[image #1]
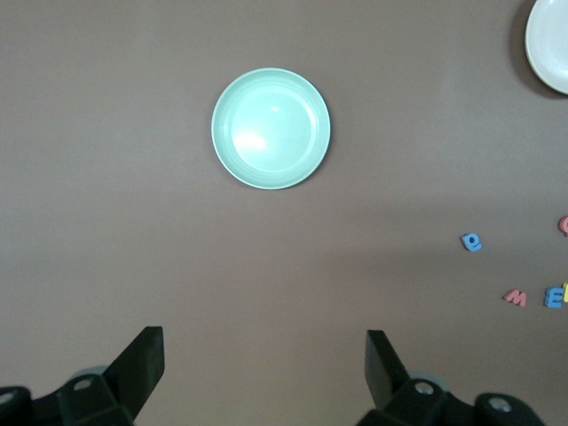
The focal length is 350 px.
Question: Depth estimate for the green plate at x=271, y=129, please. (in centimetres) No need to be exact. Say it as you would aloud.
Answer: Sixty centimetres

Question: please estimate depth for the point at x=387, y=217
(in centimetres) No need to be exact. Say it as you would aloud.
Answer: Sixty-one centimetres

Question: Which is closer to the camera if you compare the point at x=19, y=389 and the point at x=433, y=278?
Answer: The point at x=19, y=389

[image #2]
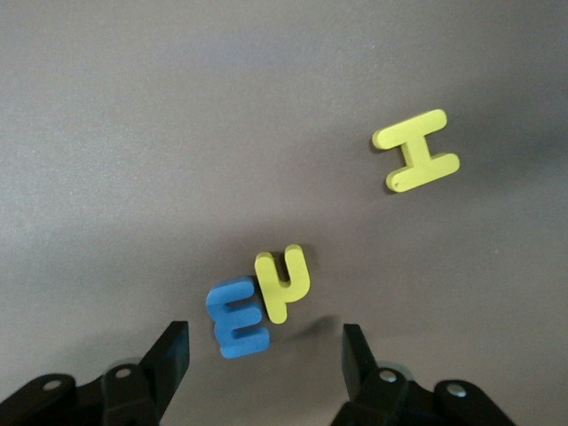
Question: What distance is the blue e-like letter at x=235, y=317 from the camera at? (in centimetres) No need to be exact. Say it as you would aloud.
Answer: Sixteen centimetres

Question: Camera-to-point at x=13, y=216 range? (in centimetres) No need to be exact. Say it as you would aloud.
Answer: Sixteen centimetres

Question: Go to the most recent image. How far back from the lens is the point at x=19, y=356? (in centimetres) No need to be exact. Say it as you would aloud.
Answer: Seventeen centimetres

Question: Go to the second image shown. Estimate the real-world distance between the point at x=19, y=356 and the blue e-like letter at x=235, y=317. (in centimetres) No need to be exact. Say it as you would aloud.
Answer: Eleven centimetres

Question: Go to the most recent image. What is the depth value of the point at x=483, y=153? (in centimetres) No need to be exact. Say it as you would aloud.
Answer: Sixteen centimetres

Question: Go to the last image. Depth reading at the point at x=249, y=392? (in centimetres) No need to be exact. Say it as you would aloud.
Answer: Eighteen centimetres

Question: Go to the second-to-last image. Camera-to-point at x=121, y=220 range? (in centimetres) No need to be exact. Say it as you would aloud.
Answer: Sixty-three centimetres

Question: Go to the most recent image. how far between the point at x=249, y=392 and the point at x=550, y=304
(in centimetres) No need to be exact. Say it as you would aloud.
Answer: Sixteen centimetres

